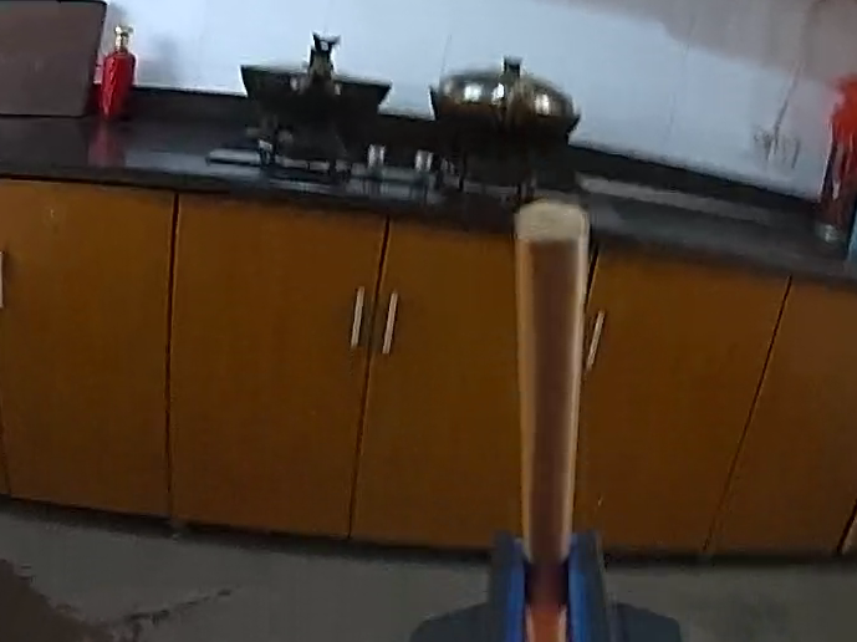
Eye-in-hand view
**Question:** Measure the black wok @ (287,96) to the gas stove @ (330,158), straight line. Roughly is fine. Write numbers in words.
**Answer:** Six inches.

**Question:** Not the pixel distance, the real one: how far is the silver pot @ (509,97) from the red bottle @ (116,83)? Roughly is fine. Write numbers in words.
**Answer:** Thirty-seven inches.

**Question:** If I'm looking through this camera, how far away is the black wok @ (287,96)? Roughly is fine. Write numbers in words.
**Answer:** Fifty-two inches.

